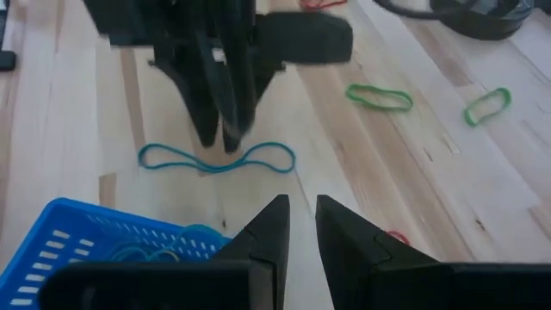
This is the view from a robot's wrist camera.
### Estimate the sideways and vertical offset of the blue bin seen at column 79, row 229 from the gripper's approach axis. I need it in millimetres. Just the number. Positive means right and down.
[-155, 65]

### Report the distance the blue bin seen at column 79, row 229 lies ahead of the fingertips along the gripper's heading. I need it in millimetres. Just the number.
75

